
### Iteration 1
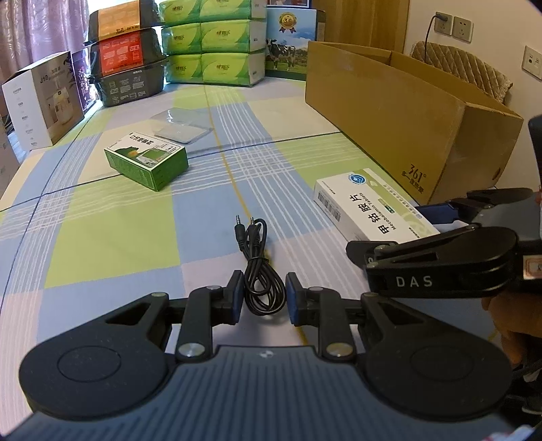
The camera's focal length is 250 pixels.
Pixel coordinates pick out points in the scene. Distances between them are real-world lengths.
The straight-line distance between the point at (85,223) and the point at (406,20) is 118.0cm.
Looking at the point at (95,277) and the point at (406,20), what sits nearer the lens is the point at (95,277).

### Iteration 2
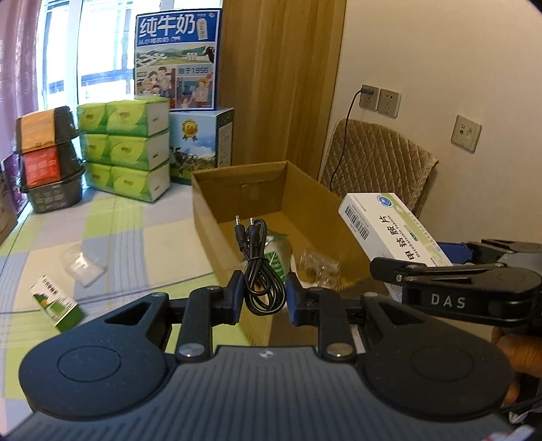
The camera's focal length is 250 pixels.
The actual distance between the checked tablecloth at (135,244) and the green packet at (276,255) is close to 28.1cm.
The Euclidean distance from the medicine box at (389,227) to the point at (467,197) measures 59.9cm.
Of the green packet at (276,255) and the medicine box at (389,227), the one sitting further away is the green packet.
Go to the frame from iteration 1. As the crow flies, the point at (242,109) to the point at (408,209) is 33.8cm.
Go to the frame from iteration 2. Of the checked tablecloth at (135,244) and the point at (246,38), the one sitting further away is the point at (246,38).
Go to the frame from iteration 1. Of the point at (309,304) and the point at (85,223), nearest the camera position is the point at (309,304).
